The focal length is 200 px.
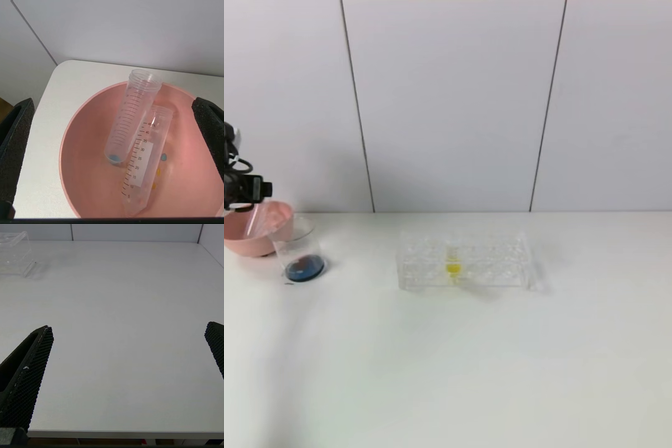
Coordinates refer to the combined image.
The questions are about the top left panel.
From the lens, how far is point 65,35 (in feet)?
0.912

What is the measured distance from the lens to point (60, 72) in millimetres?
332

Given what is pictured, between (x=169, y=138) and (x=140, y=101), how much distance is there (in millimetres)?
57

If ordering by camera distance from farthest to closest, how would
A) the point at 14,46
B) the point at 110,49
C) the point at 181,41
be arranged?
the point at 14,46, the point at 110,49, the point at 181,41

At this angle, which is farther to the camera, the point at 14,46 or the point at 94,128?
the point at 14,46

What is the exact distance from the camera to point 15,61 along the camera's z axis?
403mm

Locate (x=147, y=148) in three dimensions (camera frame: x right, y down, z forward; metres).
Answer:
(0.036, 0.037, 0.207)

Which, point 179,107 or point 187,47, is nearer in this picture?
point 179,107

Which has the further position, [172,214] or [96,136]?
[96,136]

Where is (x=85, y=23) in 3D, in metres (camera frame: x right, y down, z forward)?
(-0.033, -0.110, 0.247)

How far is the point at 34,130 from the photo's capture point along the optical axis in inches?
11.86

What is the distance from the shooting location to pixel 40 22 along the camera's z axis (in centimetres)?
26.5

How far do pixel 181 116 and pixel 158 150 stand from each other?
0.044m

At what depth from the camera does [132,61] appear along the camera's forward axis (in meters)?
0.296

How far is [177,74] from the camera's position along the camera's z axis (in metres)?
0.288

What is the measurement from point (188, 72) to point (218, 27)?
0.089 metres

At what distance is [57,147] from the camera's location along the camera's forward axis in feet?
0.934

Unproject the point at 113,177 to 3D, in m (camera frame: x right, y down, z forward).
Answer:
(0.002, 0.078, 0.239)

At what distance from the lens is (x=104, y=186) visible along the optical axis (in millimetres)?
227

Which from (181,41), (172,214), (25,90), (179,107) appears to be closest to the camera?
(172,214)

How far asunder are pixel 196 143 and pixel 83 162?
12.1cm

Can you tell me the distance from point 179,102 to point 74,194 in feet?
0.449

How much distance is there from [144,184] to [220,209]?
0.237ft
